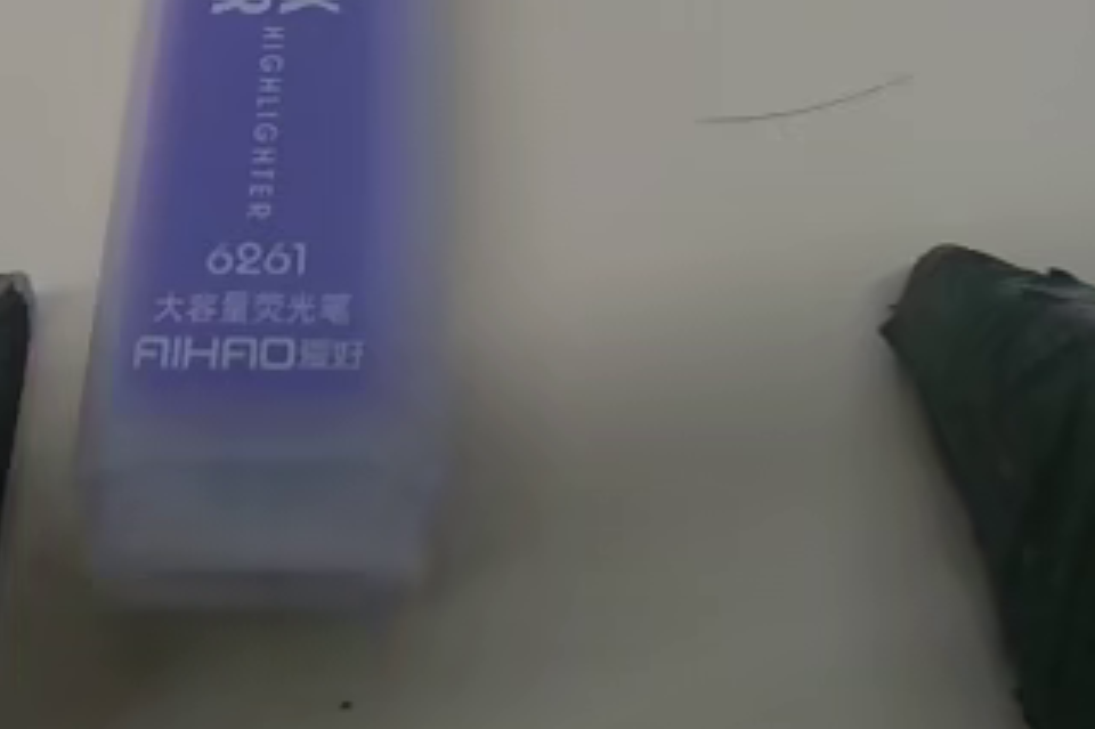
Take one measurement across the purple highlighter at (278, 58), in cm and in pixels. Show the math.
Physical size ~ 2.3 cm
Edges: (138, 58), (446, 58)
Apparent size = 446 - 138 = 308 px
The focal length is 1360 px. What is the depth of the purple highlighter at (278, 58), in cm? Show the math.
Distance = focal length * physical size / apparent size = 1360 * 2.3 / 308 = 10.2 cm
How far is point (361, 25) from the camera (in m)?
0.099
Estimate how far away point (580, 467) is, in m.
0.098
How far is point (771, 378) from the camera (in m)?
0.101
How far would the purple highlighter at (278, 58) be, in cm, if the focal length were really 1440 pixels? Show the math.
Distance = focal length * physical size / apparent size = 1440 * 2.3 / 308 = 10.8 cm
